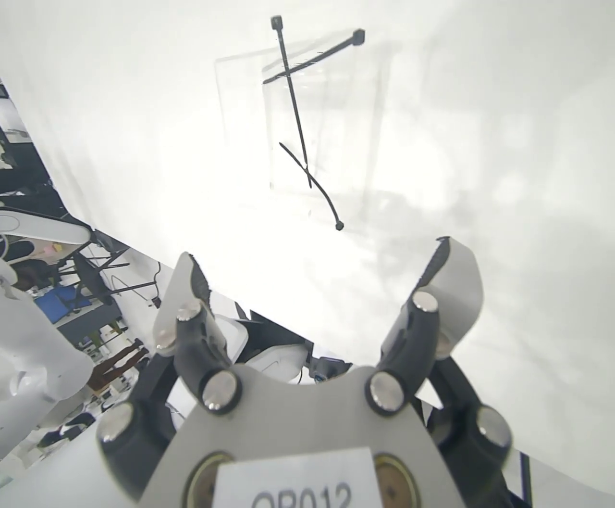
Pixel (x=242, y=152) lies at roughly 210 millimeters from the camera.
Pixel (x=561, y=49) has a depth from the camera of 95 millimeters.
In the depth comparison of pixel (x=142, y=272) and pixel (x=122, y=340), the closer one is pixel (x=142, y=272).
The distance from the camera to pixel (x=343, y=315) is 220 millimeters.
